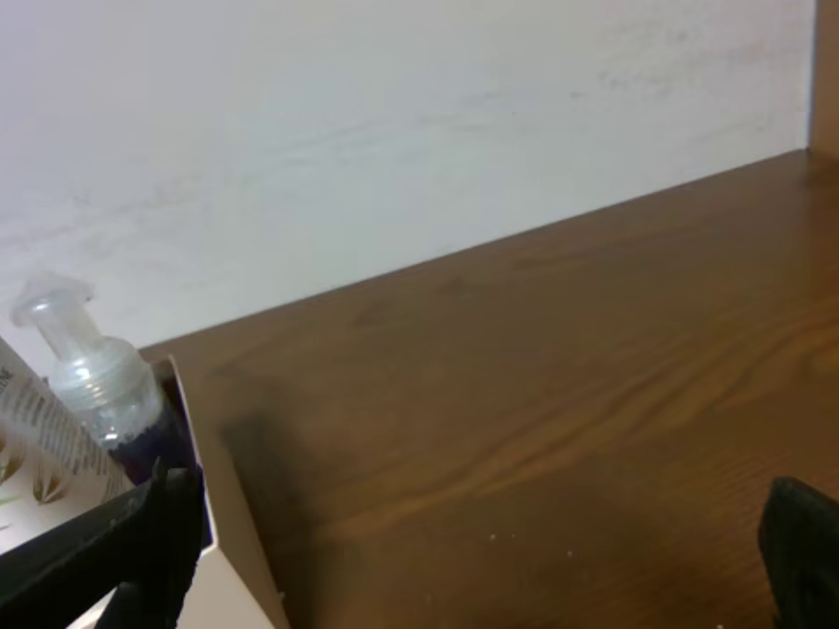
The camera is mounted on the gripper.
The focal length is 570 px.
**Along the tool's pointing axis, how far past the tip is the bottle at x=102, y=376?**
Around 173 millimeters

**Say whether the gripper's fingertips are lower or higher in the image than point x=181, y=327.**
Lower

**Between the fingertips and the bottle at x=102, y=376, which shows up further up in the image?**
The bottle at x=102, y=376

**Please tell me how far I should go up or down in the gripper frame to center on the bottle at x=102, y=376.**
Down 77 millimeters

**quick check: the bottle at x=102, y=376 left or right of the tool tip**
Left

